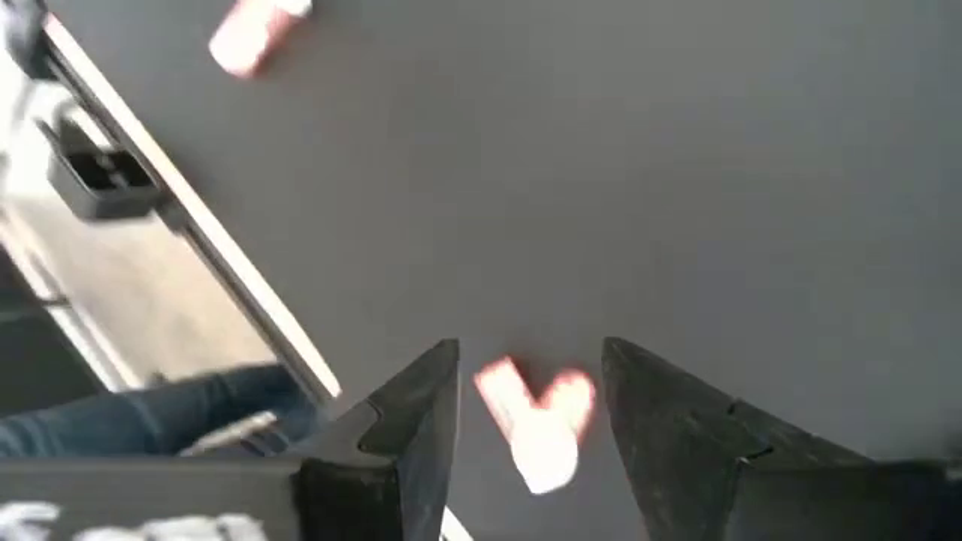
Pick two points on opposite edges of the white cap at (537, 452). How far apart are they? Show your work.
Physical span ≈ 3.3 cm
Edge pixels: (516, 463), (574, 434)
Apparent span = √((574 − 516)² + (463 − 434)²) = 65 px
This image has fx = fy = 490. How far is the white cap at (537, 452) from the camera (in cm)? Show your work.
Distance = focal length × physical span ÷ apparent span = 490 × 3.3 ÷ 65 = 24.9 cm
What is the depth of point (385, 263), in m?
0.29
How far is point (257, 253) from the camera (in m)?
0.32
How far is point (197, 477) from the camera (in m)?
0.03
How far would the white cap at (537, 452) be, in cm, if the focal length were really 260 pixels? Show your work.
Distance = focal length × physical span ÷ apparent span = 260 × 3.3 ÷ 65 = 13.2 cm
